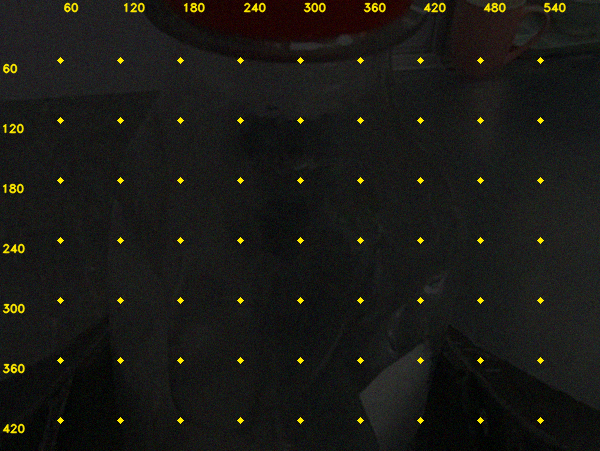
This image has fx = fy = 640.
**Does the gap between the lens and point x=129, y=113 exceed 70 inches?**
No.

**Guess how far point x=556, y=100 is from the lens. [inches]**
32 inches.

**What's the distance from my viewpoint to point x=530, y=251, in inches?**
Estimated at 25 inches.

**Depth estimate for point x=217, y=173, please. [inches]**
The camera is 3 inches from point x=217, y=173.

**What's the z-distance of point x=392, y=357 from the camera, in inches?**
The camera is 4 inches from point x=392, y=357.

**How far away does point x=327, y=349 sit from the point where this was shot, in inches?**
The depth is 3 inches.

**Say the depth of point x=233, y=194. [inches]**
It's about 3 inches away.

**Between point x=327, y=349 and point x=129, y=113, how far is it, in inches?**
approx 29 inches

